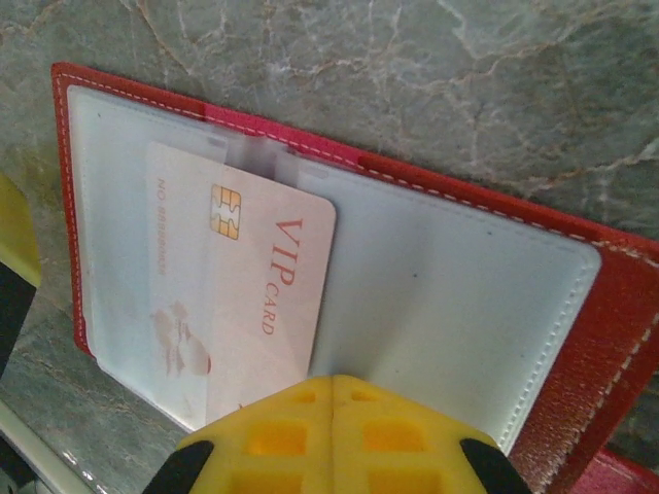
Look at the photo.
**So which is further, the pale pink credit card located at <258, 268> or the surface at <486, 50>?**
The pale pink credit card located at <258, 268>

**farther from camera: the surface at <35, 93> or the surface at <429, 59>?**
The surface at <35, 93>

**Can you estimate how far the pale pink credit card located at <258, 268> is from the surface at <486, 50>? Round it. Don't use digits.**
Three inches

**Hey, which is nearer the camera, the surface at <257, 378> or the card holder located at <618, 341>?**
The card holder located at <618, 341>

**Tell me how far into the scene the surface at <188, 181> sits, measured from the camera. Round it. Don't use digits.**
Four inches

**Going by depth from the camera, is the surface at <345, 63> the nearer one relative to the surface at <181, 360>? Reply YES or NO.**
YES

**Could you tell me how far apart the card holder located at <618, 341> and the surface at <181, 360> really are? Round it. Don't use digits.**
Five inches

